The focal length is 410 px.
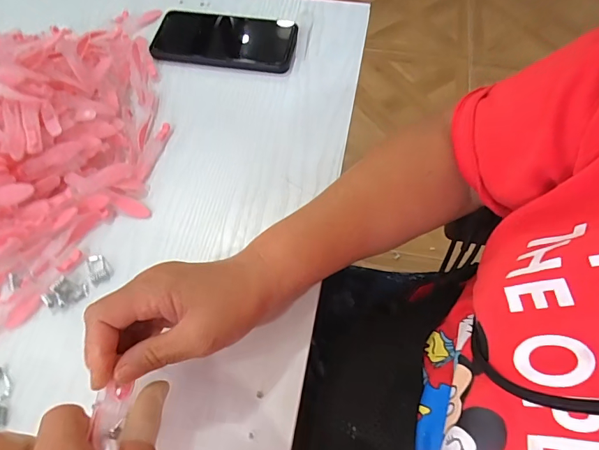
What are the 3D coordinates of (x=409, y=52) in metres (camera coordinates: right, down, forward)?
(0.373, -0.586, 1.385)

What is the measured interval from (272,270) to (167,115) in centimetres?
23.8

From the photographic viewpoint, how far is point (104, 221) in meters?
0.366

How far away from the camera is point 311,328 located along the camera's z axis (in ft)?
1.057

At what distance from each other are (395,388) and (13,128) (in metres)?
0.388

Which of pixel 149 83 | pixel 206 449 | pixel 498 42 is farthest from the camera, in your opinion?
pixel 498 42

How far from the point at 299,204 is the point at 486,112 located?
170 millimetres

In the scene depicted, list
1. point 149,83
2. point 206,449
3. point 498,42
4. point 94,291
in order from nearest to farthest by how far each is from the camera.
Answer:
point 206,449 < point 94,291 < point 149,83 < point 498,42

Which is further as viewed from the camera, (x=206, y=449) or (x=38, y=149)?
(x=38, y=149)

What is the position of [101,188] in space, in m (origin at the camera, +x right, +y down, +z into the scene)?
(-0.180, -0.033, 0.371)

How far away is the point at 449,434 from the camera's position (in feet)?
0.812

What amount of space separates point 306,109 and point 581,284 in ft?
0.974

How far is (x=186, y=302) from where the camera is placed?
25.2cm

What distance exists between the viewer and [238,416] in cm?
29.3

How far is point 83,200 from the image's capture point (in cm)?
35.8

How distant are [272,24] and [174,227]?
0.272 metres

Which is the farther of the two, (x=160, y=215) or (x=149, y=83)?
(x=149, y=83)

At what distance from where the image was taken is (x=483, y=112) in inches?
11.57

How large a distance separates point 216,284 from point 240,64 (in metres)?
0.285

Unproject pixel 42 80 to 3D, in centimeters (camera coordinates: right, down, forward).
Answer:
(-24.2, -13.6, 38.5)

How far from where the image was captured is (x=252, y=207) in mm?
370

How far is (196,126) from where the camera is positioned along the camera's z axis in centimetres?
41.8
